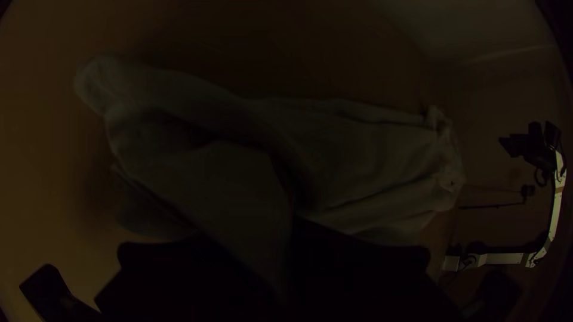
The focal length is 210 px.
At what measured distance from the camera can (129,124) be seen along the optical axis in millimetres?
77

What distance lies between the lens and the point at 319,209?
0.410ft

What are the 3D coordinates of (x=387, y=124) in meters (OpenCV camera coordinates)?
(0.101, -0.035, 0.162)

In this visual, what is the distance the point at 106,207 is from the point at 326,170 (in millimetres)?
126

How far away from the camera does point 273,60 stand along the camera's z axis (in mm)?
131

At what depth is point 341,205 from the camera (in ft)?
0.438

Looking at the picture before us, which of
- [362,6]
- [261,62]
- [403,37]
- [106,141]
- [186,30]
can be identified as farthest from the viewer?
[403,37]

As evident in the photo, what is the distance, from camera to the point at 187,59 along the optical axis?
101 millimetres

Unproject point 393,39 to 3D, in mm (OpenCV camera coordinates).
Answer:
(227, -235, 288)

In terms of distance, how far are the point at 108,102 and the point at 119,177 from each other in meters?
0.037

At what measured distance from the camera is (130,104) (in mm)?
77

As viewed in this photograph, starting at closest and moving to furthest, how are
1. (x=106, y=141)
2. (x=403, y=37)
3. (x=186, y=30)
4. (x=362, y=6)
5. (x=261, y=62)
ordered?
(x=106, y=141)
(x=186, y=30)
(x=261, y=62)
(x=362, y=6)
(x=403, y=37)

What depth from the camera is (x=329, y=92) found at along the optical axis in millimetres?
141

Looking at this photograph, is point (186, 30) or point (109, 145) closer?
point (109, 145)

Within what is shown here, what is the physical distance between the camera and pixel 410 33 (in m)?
0.411

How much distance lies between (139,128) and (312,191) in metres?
0.100

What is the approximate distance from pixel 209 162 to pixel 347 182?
0.310 ft

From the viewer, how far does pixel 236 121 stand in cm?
10.0

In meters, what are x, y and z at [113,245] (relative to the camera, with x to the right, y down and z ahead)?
(-0.080, 0.041, 0.074)

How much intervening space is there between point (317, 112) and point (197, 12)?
0.363 feet

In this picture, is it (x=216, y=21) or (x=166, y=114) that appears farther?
(x=216, y=21)

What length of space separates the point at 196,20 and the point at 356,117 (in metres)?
0.139
